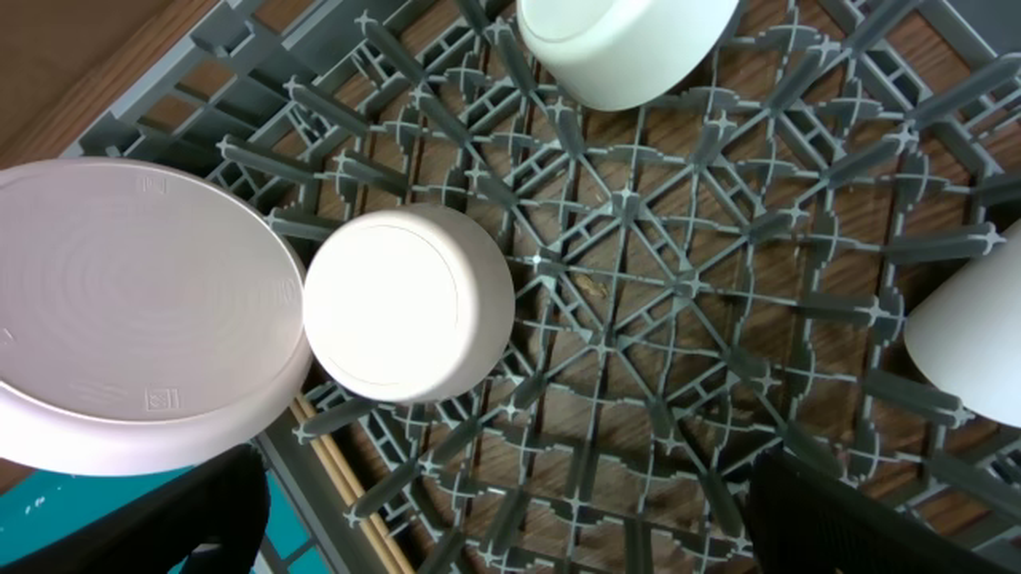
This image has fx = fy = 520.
Ignore everything else; how wide is the white bowl at (409, 287)?
a. 4.4 inches
b. 1.7 inches
c. 2.7 inches
Answer: a
